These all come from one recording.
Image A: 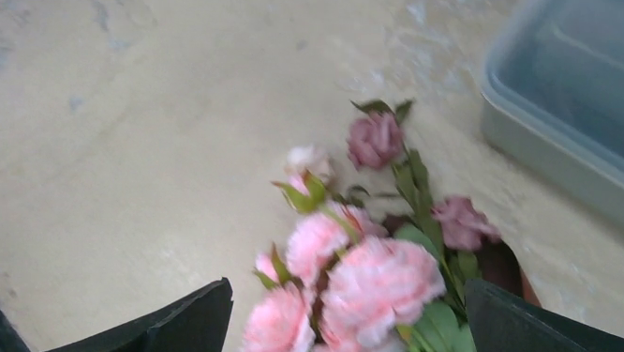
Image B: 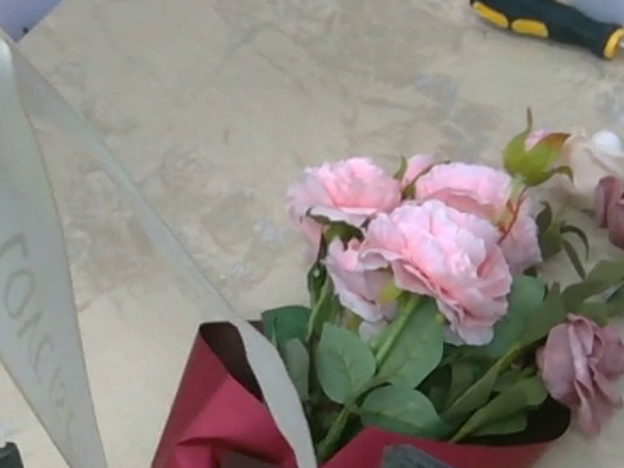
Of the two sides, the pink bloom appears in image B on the right.
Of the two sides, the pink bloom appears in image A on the right.
